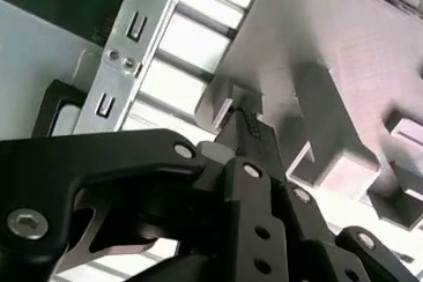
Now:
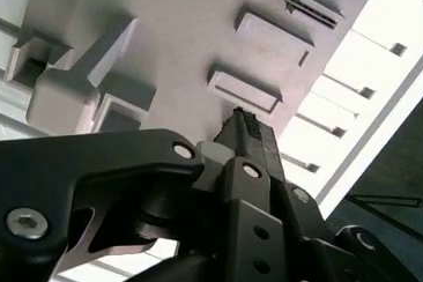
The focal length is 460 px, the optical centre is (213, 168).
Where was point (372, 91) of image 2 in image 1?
out of view
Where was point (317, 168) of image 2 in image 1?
out of view
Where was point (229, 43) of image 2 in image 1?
[416, 92]
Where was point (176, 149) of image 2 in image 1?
on the gripper
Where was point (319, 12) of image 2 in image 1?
out of view
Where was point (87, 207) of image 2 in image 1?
on the gripper
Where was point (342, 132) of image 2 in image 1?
out of view
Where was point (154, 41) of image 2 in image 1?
[343, 89]
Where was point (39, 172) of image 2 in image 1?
on the gripper
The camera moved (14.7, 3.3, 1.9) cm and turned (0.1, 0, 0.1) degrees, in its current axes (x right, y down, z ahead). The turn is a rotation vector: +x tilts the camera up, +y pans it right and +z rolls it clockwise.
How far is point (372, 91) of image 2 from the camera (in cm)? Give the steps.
In image 1: out of view, so can't triangulate
Depth ≈ 36.8 cm
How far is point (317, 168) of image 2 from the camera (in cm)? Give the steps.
In image 1: out of view, so can't triangulate
Depth ≈ 40.5 cm
